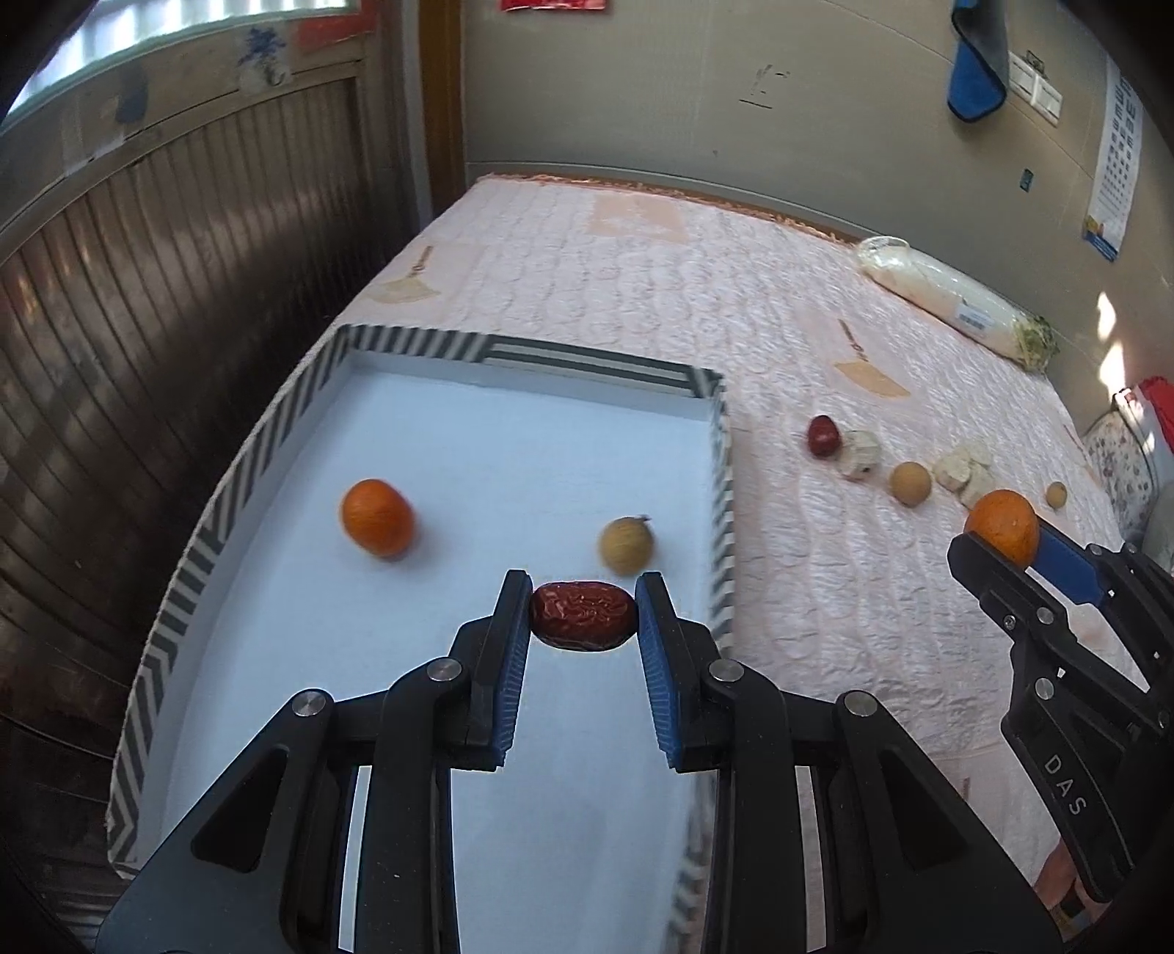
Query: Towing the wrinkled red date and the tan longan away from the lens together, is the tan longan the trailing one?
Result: no
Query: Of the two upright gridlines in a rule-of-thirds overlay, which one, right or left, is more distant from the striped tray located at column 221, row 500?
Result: right
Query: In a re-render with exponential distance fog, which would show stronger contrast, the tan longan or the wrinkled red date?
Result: the wrinkled red date
